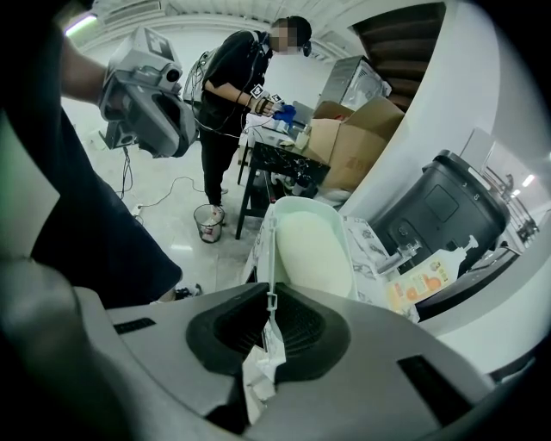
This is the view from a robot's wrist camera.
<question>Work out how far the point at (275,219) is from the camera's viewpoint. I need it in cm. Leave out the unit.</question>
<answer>12.9</answer>
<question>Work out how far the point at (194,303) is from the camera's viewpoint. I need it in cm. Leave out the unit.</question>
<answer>6.0</answer>
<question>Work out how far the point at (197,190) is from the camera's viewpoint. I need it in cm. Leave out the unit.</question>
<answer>144.8</answer>
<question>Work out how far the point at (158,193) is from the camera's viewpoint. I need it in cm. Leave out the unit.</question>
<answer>121.5</answer>
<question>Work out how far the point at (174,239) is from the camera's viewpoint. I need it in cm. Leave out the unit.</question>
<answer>95.1</answer>
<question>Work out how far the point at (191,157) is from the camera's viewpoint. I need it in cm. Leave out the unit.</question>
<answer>195.9</answer>
